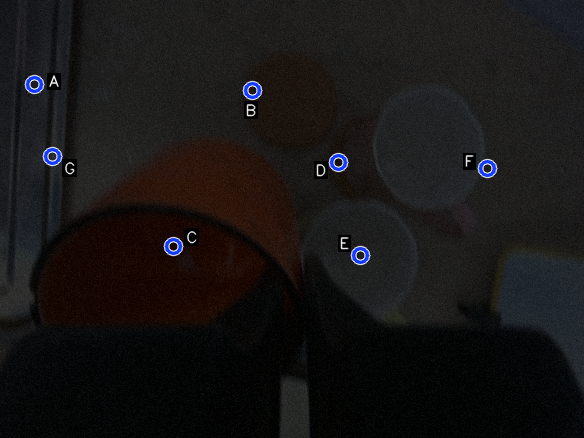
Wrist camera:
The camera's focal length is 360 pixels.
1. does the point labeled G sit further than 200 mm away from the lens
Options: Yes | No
Yes
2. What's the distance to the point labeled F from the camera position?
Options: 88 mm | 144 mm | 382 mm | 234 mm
382 mm
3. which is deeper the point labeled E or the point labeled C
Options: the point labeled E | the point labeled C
the point labeled E
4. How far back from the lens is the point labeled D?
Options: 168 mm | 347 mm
347 mm
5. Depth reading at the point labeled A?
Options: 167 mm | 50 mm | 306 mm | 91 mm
306 mm
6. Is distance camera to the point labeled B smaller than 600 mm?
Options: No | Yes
Yes
